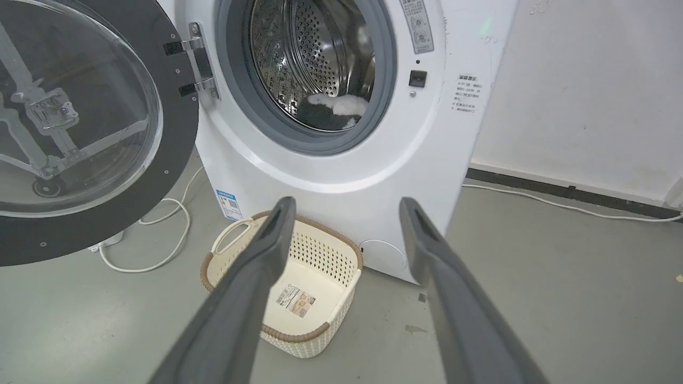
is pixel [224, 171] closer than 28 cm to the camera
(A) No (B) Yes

(A)

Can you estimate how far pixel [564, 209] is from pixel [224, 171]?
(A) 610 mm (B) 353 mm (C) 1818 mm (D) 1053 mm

(D)

